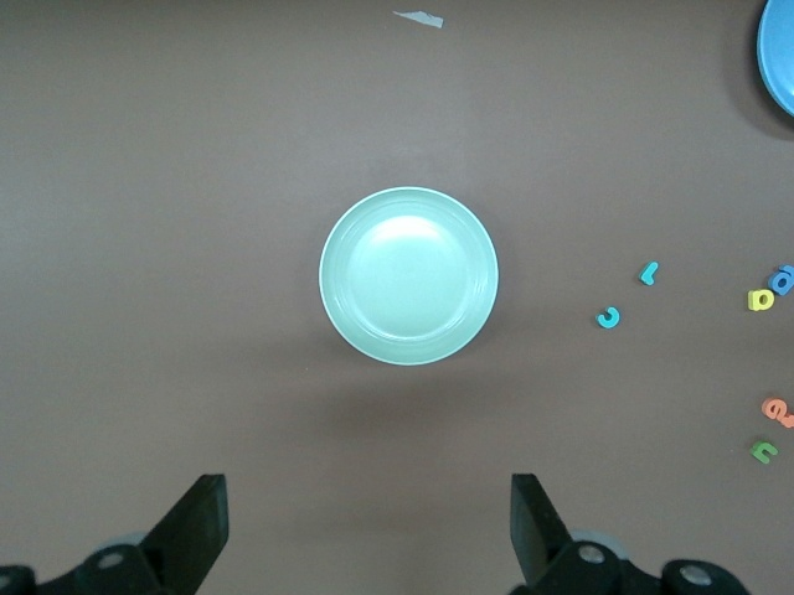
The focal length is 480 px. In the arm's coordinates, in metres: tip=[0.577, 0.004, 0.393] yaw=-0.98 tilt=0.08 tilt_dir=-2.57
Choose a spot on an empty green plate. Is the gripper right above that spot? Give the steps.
Empty green plate: at (410, 277)
Spot straight below the gripper: (392, 301)
Gap right in the image ≈ 0.020 m
Gap up in the image ≈ 0.029 m
Image right, in the arm's axes = (cos(yaw), sin(yaw)) = (cos(-0.98), sin(-0.98)) = (0.557, -0.830)
Image up, in the arm's axes = (-sin(yaw), cos(yaw)) = (0.830, 0.557)
Move = gap right · image right + gap up · image up = 0.020 · (0.557, -0.830) + 0.029 · (0.830, 0.557) = (0.035, 0.000) m
Goal = tip + move = (0.577, 0.004) + (0.035, 0.000) = (0.612, 0.004) m
Length of the move = √(0.035² + 0.000²) = 0.035 m
Lined up (within 0.02 m)? 0.035 ≥ 0.02, so no
